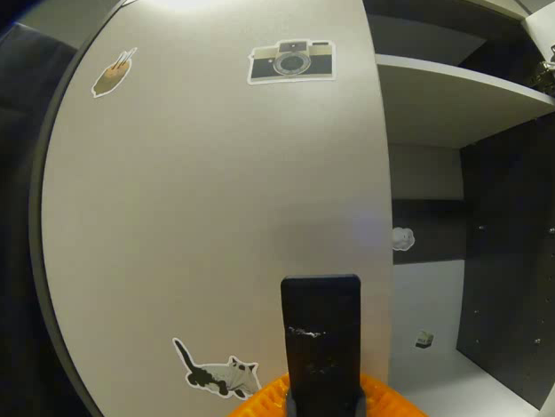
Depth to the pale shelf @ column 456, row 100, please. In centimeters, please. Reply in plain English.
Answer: The pale shelf @ column 456, row 100 lies at roughly 24.4 cm from the camera.
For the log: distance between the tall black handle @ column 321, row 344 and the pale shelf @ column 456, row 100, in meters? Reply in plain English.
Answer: The straight-line distance between the tall black handle @ column 321, row 344 and the pale shelf @ column 456, row 100 is 0.301 m.
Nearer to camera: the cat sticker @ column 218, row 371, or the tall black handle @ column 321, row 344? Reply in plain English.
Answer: Looking at the cat sticker @ column 218, row 371 and the tall black handle @ column 321, row 344, what sits nearer the lens is the tall black handle.
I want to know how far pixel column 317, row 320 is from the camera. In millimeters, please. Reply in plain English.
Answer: Pixel column 317, row 320 has a depth from the camera of 97 mm.
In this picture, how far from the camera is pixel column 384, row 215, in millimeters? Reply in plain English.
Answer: Pixel column 384, row 215 has a depth from the camera of 138 mm.
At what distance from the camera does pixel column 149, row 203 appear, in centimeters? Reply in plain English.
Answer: Pixel column 149, row 203 is at a depth of 15.7 cm.
